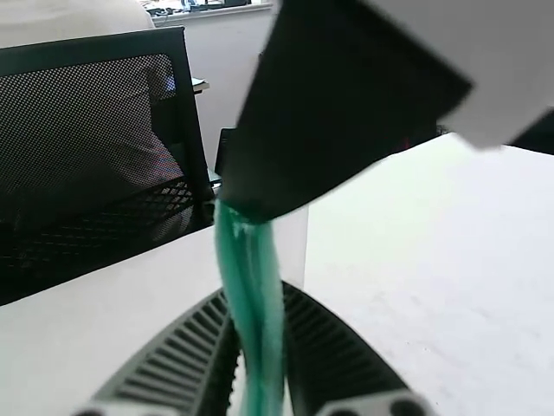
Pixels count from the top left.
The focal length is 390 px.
Compared with the surface at (537, 261), is the pouch at (252, 287) farther from the camera? no
I need to know which of the surface at (538, 295) and the surface at (544, 380) is farther from the camera. Reply in plain English. The surface at (538, 295) lies farther out.
Hey, which is nearer the camera, the surface at (338, 329) or the surface at (128, 281)? Reply in plain English. Looks like the surface at (338, 329).
What's the depth to the surface at (128, 161)? Reply in plain English. 750 mm from the camera.
Estimate depth: the surface at (251, 162). Reply in plain English. It's 97 mm away.
distance the pouch at (252, 287) and the surface at (537, 261)
Reply in plain English. About 381 mm apart.
Kindly provide the distance between the surface at (128, 281) and the surface at (544, 380). Reply in plain English. Best guess: 405 mm.
